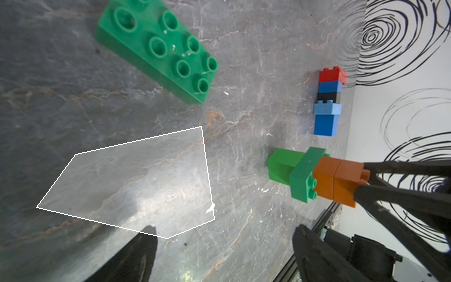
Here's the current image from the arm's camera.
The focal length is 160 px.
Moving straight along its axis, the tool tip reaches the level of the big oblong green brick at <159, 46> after 0.03m.
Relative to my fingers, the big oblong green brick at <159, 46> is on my left.
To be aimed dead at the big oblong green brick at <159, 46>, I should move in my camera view up.
